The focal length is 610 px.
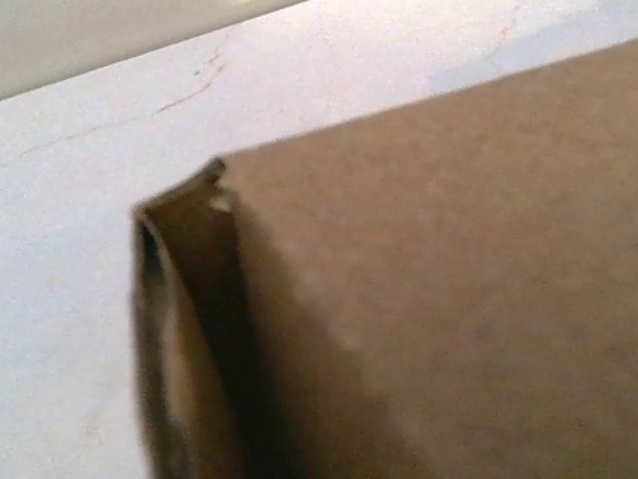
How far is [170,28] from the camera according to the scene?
0.43 meters

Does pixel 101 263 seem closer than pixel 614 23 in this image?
Yes

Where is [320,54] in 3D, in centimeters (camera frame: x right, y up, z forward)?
(0.2, 11.2, 38.2)

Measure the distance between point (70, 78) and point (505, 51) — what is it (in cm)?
26.3

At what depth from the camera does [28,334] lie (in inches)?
9.34

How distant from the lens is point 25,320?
243mm

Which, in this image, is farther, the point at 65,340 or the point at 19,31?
the point at 19,31

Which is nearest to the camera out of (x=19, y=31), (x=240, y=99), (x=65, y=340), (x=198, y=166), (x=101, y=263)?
(x=65, y=340)

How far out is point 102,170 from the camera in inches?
12.22

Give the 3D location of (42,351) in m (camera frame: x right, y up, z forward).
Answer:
(-0.103, -0.042, 0.231)

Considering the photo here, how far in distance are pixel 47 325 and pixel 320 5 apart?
29.3 centimetres

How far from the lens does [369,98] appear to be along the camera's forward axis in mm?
343

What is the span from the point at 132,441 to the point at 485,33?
12.69 inches

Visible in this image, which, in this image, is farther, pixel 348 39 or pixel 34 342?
pixel 348 39

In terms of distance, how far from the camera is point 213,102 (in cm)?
34.9

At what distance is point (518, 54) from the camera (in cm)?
36.9

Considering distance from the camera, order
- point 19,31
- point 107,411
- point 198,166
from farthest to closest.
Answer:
point 19,31, point 198,166, point 107,411

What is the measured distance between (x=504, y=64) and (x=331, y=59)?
0.10 m

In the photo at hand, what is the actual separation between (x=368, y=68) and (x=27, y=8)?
8.06 inches

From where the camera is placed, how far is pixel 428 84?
0.35 m

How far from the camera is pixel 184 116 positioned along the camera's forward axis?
34.2 centimetres

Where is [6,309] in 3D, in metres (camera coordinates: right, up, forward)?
(-0.123, -0.028, 0.248)

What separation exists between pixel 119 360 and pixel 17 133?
0.18 meters
